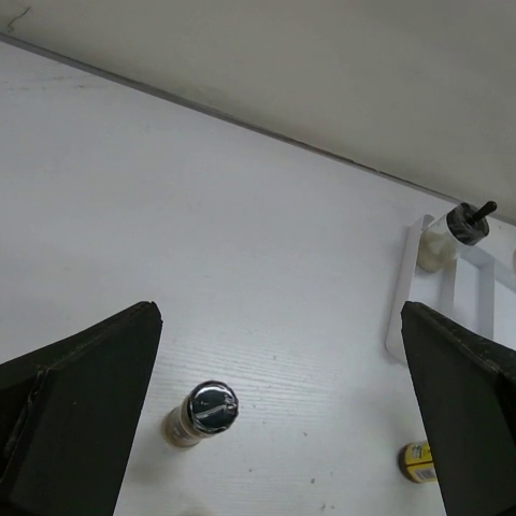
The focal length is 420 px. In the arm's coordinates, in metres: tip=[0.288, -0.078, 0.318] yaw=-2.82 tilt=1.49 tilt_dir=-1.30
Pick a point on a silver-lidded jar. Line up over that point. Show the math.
Silver-lidded jar: at (209, 411)
Spot straight below the gripper: (142, 451)
Gap right in the image ≈ 0.032 m
Gap up in the image ≈ 0.017 m
Image right, in the arm's axes = (cos(yaw), sin(yaw)) = (cos(-2.82), sin(-2.82)) = (-0.949, -0.316)
Image up, in the arm's axes = (-sin(yaw), cos(yaw)) = (0.316, -0.949)
Move = gap right × image right + gap up × image up = 0.032 × (-0.949, -0.316) + 0.017 × (0.316, -0.949) = (-0.025, -0.026) m
Goal = tip + move = (0.288, -0.078) + (-0.025, -0.026) = (0.263, -0.104) m
Length of the move = √((-0.025)² + (-0.026)²) = 0.036 m
Lined up to begin with (within 0.02 m)? 0.036 ≥ 0.02, so no
